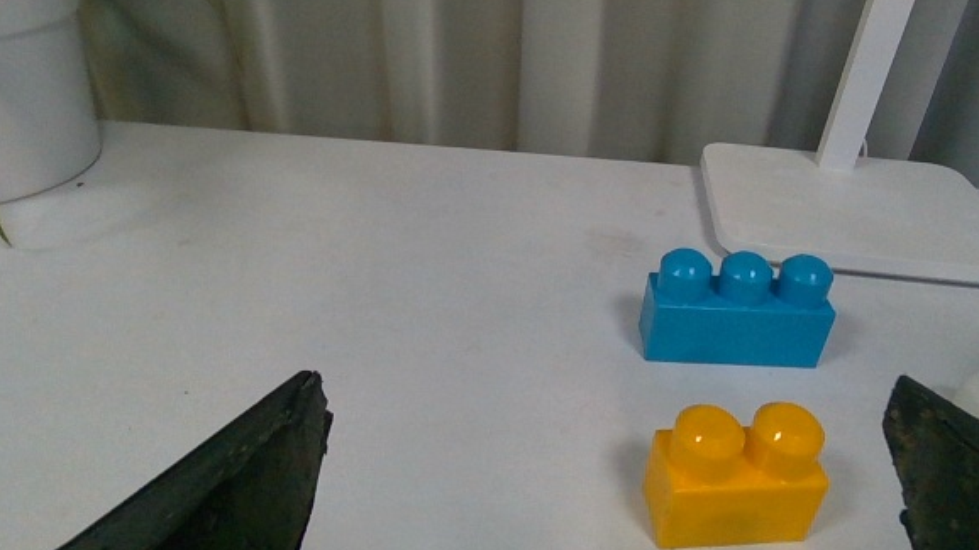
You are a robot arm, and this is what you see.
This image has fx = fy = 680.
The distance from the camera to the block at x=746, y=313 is 35.4 cm.
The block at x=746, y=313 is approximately 6.1 cm in width.
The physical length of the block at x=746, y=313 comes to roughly 10.0 cm.
